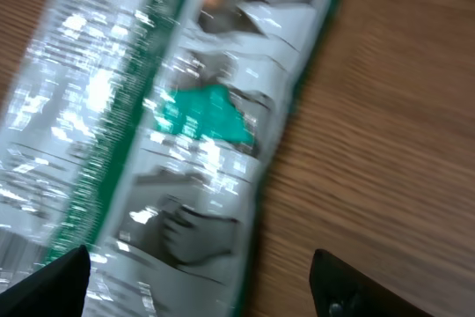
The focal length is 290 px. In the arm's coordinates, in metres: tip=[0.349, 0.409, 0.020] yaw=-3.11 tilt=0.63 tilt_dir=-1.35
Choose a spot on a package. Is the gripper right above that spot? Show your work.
Package: at (123, 161)
Going straight down, the gripper lands at: (202, 258)
Gap right in the image ≈ -0.035 m
Gap up in the image ≈ 0.037 m
Image right, in the arm's axes = (cos(yaw), sin(yaw)) = (cos(-3.11), sin(-3.11)) = (-1.000, -0.032)
Image up, in the arm's axes = (-sin(yaw), cos(yaw)) = (0.032, -1.000)
Move = gap right × image right + gap up × image up = -0.035 × (-1.000, -0.032) + 0.037 × (0.032, -1.000) = (0.036, -0.036) m
Goal = tip + move = (0.349, 0.409) + (0.036, -0.036) = (0.385, 0.373) m
Distance to move = √(0.036² + (-0.036)²) = 0.051 m
Lined up (within 0.02 m)? 0.051 ≥ 0.02, so no
